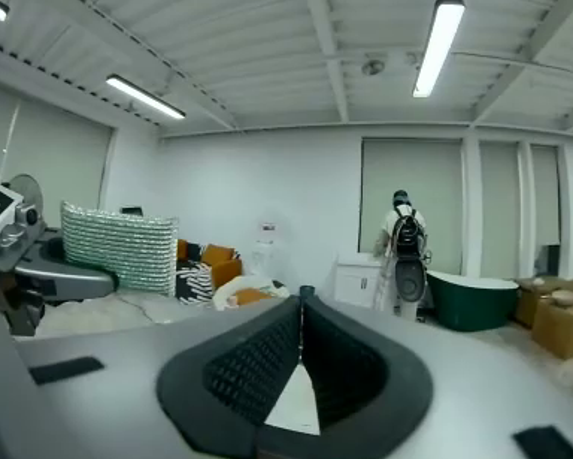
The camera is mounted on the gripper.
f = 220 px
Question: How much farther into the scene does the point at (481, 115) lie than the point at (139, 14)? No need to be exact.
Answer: 0.8 metres.

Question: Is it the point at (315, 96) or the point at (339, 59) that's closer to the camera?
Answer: The point at (339, 59).

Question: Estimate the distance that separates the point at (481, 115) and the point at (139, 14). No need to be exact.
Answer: 4.0 metres.

